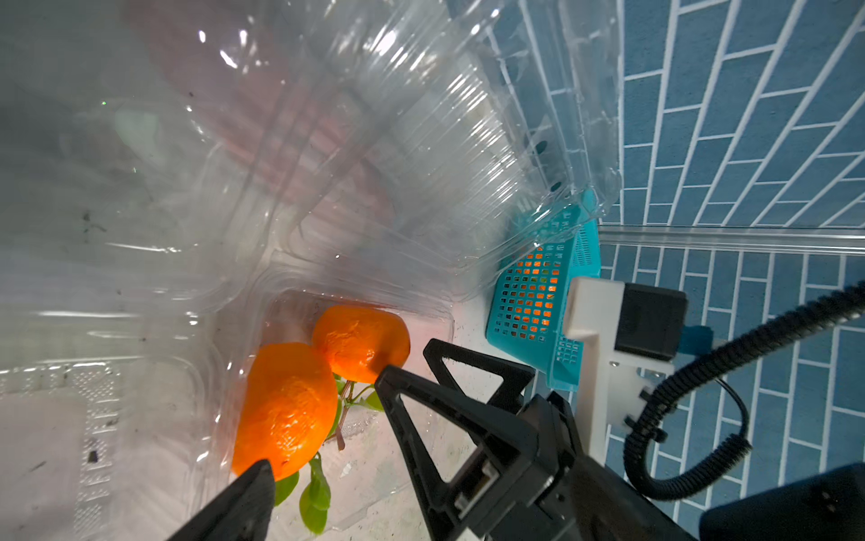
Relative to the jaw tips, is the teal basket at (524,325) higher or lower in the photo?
Higher
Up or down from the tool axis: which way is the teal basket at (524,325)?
Down
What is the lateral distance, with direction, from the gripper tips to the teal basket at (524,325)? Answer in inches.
Right by 5.4 in
